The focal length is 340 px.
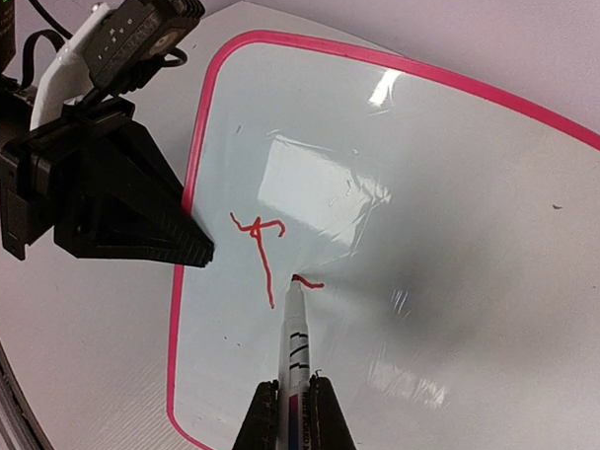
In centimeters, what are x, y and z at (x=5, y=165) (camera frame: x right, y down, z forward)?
(-13.2, -2.7, 11.1)

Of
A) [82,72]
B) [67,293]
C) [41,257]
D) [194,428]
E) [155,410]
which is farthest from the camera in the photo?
[41,257]

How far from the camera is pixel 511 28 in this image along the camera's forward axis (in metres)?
0.366

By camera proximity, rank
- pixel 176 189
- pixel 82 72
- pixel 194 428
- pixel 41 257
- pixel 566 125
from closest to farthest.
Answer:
1. pixel 566 125
2. pixel 82 72
3. pixel 176 189
4. pixel 194 428
5. pixel 41 257

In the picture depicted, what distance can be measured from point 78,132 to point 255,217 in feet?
0.336

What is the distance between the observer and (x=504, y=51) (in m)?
0.401

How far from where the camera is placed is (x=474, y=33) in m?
0.416

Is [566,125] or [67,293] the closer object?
[566,125]

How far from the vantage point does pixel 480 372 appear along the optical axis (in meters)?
0.149

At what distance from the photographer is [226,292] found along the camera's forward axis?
18.2cm

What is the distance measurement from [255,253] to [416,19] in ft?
1.669

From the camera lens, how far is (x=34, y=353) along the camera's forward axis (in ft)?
0.905

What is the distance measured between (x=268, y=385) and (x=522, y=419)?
160 mm

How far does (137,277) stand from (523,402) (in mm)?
345

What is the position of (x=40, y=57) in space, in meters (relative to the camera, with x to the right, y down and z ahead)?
(-0.443, -0.286, 0.414)

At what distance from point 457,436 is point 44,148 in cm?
26.5

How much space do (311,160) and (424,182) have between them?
5.1cm

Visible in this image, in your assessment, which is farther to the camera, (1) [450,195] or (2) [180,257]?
(2) [180,257]

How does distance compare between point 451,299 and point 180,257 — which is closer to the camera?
point 451,299

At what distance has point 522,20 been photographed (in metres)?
0.346

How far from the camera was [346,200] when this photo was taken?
0.152 meters

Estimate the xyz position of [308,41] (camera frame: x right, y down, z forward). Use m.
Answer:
(0.004, -0.083, 0.139)

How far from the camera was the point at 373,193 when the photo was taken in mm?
147
